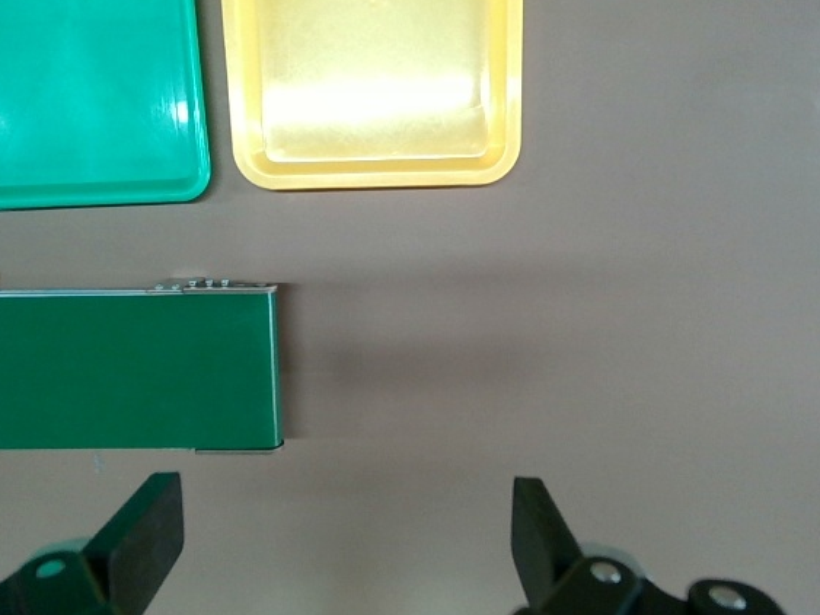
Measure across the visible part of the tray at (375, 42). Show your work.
Actual size: about 26.3 cm
Edge pixels: (227, 61), (520, 61)
Size in pixels = 520 - 227 = 293 px
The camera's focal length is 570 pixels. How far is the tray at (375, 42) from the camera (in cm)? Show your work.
Depth = focal length * actual size / size in pixels = 570 * 26.3 / 293 = 51.2 cm
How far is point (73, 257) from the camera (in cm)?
56.4
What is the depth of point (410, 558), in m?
0.626
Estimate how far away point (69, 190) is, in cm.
54.2
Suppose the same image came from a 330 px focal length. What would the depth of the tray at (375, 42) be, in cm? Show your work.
Depth = focal length * actual size / size in pixels = 330 * 26.3 / 293 = 29.6 cm
